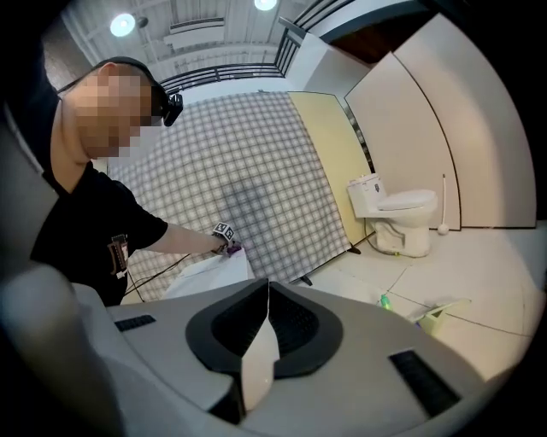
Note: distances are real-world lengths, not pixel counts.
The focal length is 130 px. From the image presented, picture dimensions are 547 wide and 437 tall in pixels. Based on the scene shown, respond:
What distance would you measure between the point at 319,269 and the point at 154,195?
4.879 ft

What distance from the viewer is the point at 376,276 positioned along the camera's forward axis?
69.6 cm

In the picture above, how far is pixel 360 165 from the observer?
122.2cm

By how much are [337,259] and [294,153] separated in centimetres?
105.2

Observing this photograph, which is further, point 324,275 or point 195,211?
point 324,275

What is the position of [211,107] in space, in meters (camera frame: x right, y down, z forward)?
(-0.520, -0.959, 0.861)

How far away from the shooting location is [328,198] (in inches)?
42.66

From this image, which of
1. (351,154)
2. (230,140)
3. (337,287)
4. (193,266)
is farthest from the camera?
(351,154)

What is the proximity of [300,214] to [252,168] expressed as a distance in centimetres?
51.6

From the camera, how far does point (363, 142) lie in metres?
1.26

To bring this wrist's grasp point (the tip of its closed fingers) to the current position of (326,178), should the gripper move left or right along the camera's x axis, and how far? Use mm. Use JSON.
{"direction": "right", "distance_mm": 503}

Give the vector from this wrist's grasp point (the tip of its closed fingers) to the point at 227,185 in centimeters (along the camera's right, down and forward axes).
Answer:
(-30.4, -28.3, 77.6)

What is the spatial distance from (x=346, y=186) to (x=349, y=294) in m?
0.96

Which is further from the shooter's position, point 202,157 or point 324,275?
point 324,275

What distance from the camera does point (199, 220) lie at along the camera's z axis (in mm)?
827

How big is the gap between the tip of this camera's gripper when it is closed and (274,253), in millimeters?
870

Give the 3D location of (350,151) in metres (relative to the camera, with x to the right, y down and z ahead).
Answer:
(0.877, -0.731, 1.196)

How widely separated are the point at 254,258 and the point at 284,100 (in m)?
1.51

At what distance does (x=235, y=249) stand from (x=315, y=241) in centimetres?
65.7

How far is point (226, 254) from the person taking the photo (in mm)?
747

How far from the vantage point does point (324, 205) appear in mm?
1069

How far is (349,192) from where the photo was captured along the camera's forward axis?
102.3 cm

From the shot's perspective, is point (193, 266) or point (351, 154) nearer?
point (193, 266)

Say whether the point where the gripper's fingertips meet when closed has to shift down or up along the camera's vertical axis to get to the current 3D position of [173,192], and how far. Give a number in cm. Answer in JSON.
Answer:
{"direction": "up", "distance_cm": 23.5}

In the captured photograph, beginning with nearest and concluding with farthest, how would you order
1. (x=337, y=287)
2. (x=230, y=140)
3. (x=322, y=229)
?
1. (x=337, y=287)
2. (x=230, y=140)
3. (x=322, y=229)

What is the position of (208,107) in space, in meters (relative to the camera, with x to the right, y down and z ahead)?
(-0.544, -0.970, 0.855)

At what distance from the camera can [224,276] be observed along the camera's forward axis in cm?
46.3
